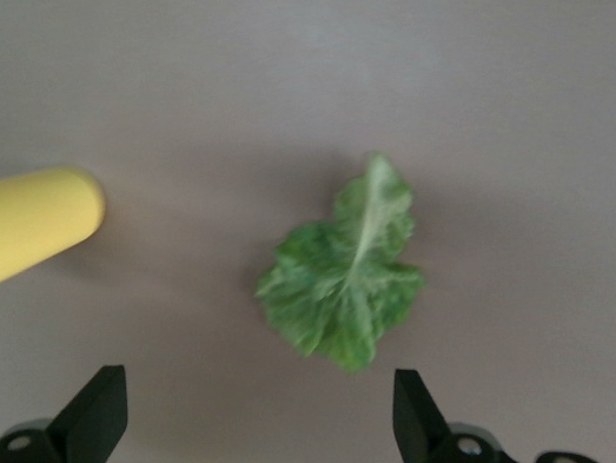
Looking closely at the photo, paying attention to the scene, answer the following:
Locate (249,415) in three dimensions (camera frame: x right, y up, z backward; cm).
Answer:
(-5.2, -16.2, -40.5)

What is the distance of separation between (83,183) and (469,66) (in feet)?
0.992

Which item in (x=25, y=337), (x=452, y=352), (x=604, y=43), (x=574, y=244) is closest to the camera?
(x=604, y=43)

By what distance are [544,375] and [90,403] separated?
1.163ft

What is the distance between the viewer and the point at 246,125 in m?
0.340

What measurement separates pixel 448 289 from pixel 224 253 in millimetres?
179

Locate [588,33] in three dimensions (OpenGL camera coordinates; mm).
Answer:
(188, 133, -304)

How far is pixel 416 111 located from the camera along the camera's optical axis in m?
0.327

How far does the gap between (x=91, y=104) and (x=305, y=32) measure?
175mm

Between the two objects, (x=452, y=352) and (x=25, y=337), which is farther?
(x=25, y=337)

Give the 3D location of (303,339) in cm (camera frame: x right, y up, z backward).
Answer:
(-0.4, -8.7, -37.1)

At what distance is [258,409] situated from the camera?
0.402 metres

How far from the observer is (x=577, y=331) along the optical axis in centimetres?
35.8

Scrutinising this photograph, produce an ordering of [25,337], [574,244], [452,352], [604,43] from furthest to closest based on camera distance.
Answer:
[25,337] → [452,352] → [574,244] → [604,43]

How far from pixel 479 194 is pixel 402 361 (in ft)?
0.483

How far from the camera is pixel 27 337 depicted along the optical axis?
40.7cm

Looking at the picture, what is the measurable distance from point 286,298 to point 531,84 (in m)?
0.237

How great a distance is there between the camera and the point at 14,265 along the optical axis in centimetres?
27.6

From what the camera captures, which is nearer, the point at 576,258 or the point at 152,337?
the point at 576,258

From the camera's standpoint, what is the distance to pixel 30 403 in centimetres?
42.5

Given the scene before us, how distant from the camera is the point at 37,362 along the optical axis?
41.2cm

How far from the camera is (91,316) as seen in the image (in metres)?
0.395
